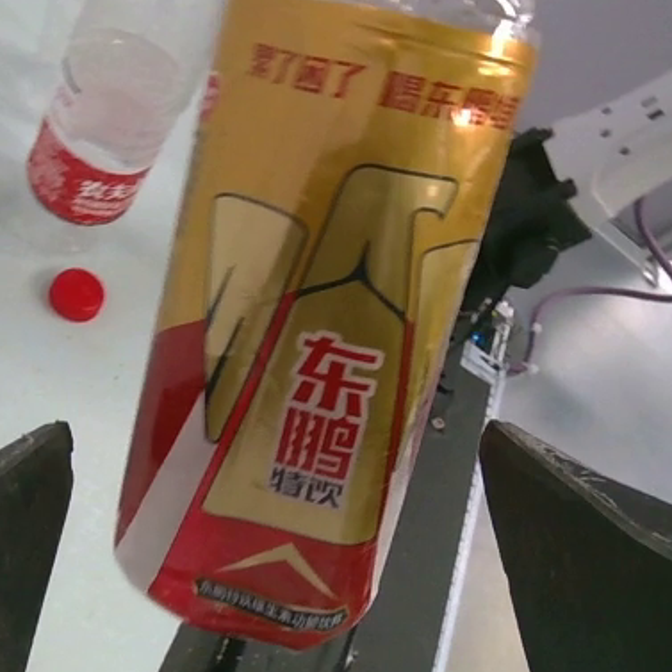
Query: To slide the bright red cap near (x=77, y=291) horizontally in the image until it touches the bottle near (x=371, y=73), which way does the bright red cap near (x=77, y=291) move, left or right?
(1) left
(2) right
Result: 2
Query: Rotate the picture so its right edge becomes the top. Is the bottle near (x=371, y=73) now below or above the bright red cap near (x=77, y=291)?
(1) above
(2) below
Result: 1
